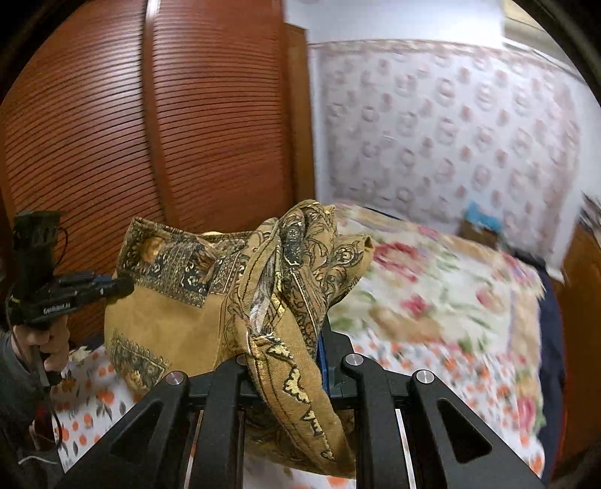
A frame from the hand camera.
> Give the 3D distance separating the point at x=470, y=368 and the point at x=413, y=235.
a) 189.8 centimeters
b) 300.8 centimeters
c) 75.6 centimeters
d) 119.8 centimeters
c) 75.6 centimeters
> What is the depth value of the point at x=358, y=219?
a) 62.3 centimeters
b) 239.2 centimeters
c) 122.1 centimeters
c) 122.1 centimeters
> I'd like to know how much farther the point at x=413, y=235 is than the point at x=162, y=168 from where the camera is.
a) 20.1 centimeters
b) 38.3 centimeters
b) 38.3 centimeters
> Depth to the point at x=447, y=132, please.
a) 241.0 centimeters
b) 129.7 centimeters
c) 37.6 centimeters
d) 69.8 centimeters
b) 129.7 centimeters
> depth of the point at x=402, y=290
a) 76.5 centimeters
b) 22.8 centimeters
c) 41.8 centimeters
a) 76.5 centimeters
